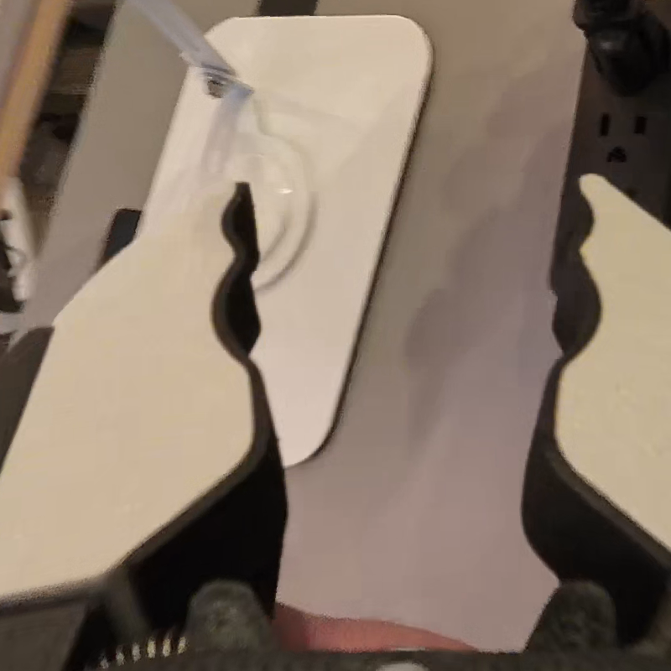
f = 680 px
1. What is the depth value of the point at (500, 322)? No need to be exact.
28 centimetres
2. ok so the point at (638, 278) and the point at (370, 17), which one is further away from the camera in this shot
the point at (370, 17)
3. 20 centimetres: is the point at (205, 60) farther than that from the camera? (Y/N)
Y
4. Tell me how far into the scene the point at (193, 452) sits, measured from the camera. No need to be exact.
8 centimetres
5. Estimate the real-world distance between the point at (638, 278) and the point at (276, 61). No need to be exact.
31 centimetres
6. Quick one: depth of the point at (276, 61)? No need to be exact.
36 centimetres
